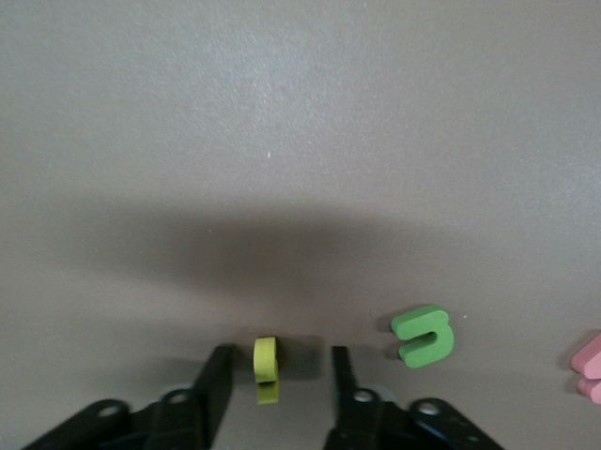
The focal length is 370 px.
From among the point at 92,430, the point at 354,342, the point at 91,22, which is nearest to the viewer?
the point at 92,430

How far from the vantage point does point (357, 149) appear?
14.7 cm

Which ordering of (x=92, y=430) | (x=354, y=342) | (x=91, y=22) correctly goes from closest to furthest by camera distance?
(x=92, y=430), (x=91, y=22), (x=354, y=342)

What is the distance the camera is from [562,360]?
17.3 cm

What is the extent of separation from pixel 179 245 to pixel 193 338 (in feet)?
0.134

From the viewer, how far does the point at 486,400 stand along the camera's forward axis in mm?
172

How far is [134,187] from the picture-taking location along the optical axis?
0.464 ft

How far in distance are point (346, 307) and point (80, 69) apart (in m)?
0.139

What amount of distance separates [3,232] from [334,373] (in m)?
0.140

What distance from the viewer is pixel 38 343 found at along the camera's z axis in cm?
14.8

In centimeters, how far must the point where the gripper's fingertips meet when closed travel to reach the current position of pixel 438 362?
7.2

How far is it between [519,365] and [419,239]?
8.2cm

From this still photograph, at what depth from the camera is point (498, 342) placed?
6.61 inches

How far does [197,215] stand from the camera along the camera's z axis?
145mm

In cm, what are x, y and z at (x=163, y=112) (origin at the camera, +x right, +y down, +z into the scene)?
(-5.3, -4.4, 13.8)

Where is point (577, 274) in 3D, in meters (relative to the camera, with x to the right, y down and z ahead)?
(0.126, 0.021, 0.166)

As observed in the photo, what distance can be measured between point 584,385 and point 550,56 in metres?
0.152

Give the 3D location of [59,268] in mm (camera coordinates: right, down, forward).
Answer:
(-97, 16, 144)

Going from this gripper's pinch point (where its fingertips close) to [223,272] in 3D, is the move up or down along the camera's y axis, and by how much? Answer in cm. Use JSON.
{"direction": "up", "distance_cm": 4.4}

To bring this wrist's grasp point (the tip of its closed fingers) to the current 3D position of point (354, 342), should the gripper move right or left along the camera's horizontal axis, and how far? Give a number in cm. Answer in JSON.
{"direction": "right", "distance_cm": 3.3}

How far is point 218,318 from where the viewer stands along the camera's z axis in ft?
0.502

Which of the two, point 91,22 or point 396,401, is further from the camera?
point 396,401

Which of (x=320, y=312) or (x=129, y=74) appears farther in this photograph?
(x=320, y=312)

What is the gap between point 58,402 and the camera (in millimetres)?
152

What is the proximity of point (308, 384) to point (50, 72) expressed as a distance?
0.162m

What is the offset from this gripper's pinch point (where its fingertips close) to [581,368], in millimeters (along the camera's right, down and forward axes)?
(140, 3, 4)

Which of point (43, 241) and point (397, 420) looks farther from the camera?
point (43, 241)
